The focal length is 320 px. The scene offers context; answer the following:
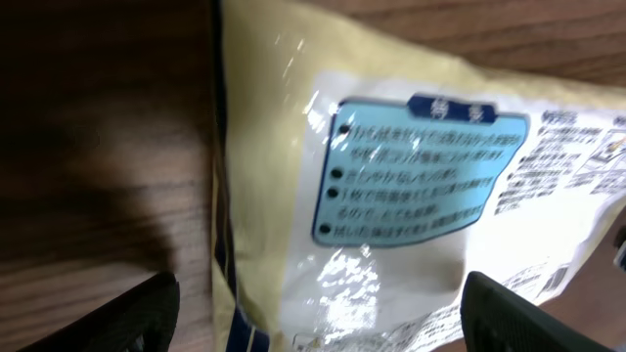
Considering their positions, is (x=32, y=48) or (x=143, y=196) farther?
(x=143, y=196)

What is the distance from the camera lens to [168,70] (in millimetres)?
73

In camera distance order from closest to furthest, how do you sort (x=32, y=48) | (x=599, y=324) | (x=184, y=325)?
(x=32, y=48)
(x=184, y=325)
(x=599, y=324)

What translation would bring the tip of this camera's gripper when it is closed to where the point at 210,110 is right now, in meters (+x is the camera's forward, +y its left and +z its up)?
(-0.014, 0.025, 0.051)

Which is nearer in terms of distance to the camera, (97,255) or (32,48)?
(32,48)

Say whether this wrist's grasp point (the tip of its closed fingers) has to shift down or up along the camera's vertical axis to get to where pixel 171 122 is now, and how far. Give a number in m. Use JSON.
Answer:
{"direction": "up", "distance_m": 0.047}

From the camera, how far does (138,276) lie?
0.318 feet

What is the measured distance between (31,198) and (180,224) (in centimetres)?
3.5

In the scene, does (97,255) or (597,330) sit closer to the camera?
(97,255)

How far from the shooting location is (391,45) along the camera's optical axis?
3.55 inches

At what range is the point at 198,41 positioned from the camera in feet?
0.237

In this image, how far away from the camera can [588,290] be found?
281 mm

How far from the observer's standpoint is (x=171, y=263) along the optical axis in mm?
99

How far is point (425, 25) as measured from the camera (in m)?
0.092

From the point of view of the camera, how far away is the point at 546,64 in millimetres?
119

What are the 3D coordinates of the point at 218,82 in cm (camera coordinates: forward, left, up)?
(7.8, 2.4, 2.3)

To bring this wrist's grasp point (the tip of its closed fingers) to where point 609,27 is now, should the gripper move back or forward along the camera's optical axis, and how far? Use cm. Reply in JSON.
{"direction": "forward", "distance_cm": 2.7}

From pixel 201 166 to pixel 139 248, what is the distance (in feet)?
0.103

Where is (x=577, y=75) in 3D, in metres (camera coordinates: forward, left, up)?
(0.129, -0.108, 0.042)

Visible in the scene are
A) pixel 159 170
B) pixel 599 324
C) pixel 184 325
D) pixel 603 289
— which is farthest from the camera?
pixel 599 324

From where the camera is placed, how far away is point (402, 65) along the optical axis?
92 millimetres

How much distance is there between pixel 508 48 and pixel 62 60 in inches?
5.03

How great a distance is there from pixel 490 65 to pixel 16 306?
162 mm

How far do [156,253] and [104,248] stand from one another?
1.4 cm

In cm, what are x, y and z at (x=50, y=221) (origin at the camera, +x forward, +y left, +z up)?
(7.9, 6.6, -1.1)

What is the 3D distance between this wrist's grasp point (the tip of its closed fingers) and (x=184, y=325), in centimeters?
5.4
